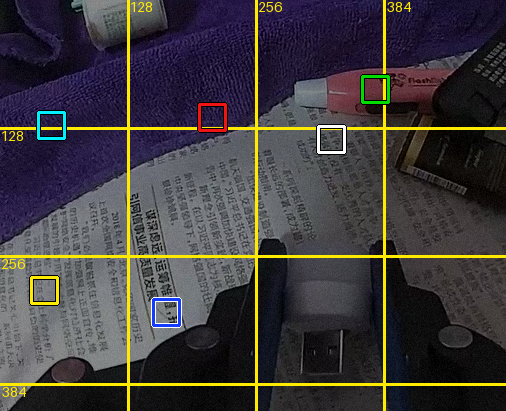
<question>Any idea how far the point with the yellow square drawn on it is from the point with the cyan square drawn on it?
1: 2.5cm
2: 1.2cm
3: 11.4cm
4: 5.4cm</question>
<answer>4</answer>
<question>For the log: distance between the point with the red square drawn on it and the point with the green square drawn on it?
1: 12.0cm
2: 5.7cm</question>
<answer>2</answer>
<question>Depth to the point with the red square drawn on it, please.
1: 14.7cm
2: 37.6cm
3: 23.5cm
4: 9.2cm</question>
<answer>1</answer>
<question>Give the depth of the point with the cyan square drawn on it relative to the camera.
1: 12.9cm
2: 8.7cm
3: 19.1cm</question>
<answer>1</answer>
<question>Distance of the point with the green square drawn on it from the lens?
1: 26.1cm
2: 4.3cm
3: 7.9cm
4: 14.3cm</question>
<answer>4</answer>
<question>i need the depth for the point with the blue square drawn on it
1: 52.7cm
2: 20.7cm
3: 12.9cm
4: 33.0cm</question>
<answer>3</answer>
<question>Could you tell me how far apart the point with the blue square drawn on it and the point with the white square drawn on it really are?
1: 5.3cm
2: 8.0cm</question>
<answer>2</answer>
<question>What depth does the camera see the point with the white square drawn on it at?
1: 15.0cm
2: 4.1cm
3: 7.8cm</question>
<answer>1</answer>
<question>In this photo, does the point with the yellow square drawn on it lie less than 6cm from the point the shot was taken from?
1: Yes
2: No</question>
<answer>2</answer>
